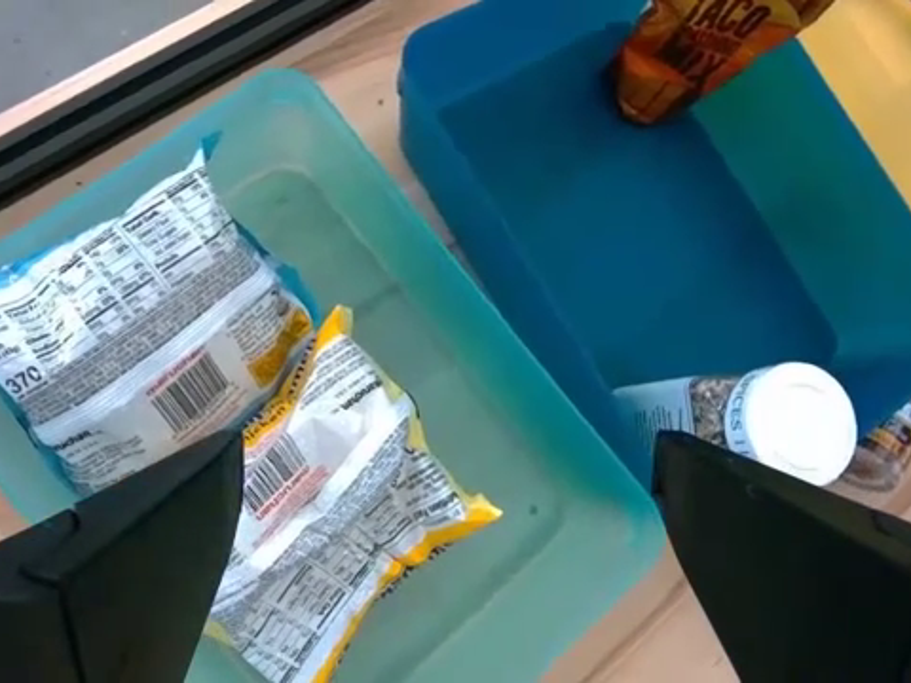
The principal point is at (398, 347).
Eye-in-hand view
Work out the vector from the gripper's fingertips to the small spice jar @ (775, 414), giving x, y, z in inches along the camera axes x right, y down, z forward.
4.8, 0.2, 4.1
